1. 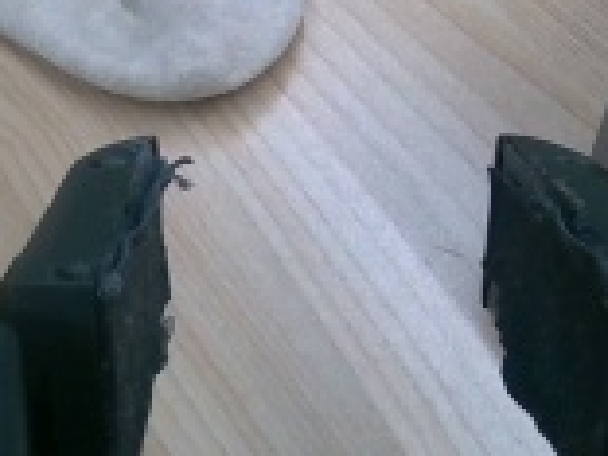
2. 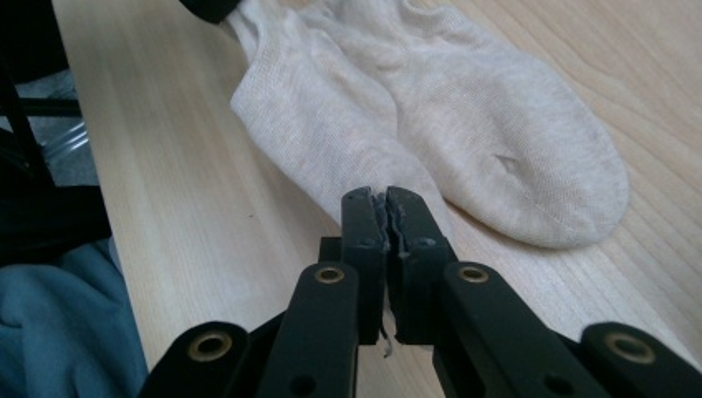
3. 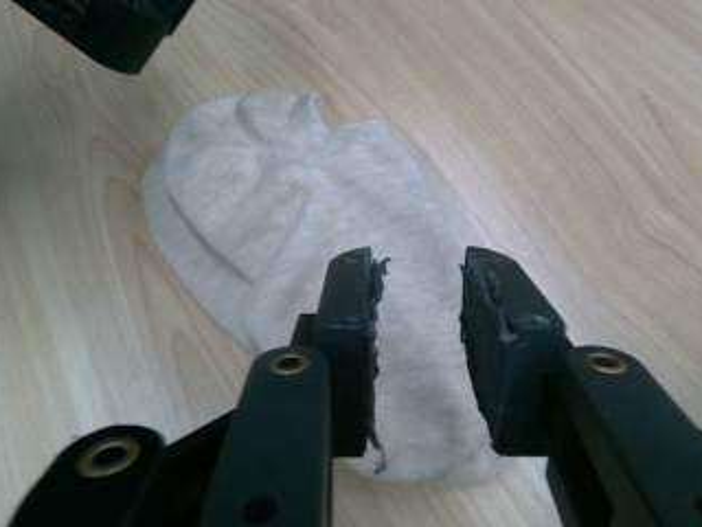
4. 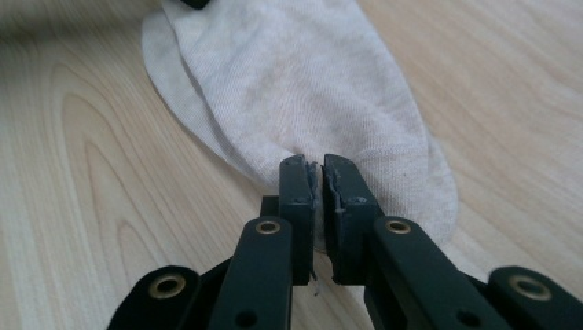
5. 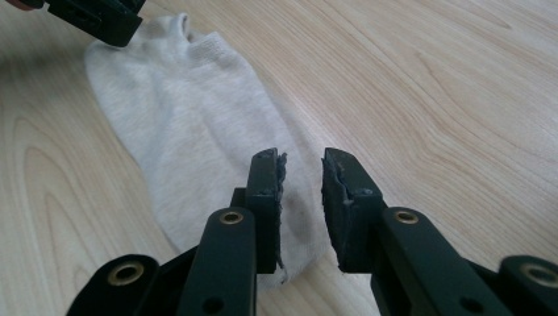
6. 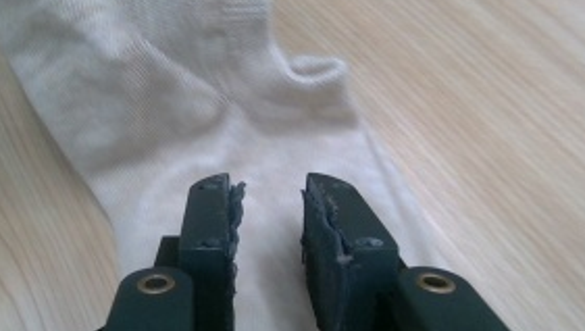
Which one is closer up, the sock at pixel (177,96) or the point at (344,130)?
The sock at pixel (177,96).

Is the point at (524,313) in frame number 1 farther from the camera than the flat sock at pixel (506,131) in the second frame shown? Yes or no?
No.

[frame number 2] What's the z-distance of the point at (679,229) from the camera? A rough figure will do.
14 cm.

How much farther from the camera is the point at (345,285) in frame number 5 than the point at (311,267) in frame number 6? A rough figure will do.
3 cm.

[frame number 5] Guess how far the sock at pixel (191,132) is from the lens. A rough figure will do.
16 cm.

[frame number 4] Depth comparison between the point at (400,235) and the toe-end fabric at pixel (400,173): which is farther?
The toe-end fabric at pixel (400,173).

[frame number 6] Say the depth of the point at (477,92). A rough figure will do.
16 cm.

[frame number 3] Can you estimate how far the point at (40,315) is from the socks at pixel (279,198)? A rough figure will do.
11 cm.

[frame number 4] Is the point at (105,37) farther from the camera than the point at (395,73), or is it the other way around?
The point at (105,37).

